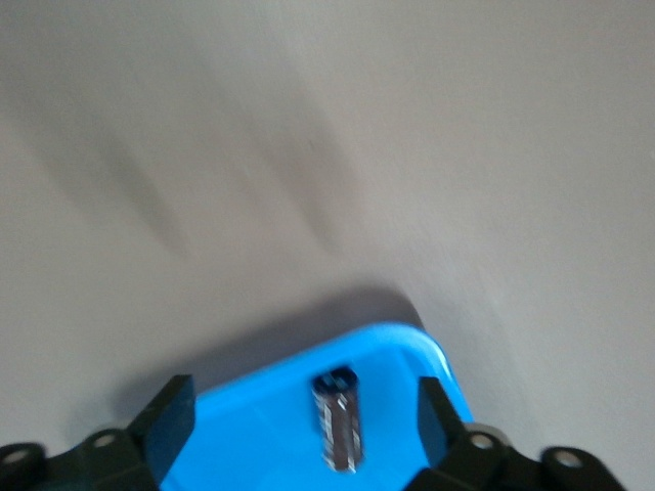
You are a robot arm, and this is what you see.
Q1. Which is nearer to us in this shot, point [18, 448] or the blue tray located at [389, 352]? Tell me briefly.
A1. Closer: point [18, 448]

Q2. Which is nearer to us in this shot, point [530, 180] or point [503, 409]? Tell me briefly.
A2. Closer: point [530, 180]

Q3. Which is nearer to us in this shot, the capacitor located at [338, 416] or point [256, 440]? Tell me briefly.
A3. Closer: the capacitor located at [338, 416]

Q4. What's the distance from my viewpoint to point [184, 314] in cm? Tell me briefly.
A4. Maybe 25.4 centimeters.

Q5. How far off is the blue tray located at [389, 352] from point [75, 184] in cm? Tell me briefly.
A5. Somewhere around 21.7 centimeters.

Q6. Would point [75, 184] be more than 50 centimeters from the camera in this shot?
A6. no

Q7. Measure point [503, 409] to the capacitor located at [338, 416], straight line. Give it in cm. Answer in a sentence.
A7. That's roughly 12.8 centimeters.

